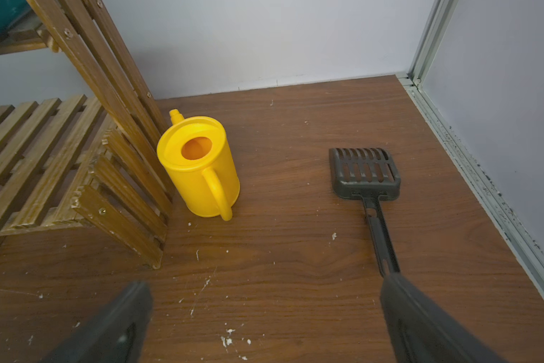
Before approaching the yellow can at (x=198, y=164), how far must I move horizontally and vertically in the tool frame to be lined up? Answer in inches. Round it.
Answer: 3 inches left, then 2 inches down
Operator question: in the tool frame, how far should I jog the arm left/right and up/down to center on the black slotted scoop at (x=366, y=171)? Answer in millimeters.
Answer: 158 millimeters right, then 93 millimeters down
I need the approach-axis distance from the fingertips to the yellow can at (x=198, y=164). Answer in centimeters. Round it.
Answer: around 20 centimeters
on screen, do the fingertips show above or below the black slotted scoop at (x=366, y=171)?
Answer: below
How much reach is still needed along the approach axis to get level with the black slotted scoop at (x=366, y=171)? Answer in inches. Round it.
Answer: around 10 inches
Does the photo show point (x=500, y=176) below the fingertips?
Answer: no
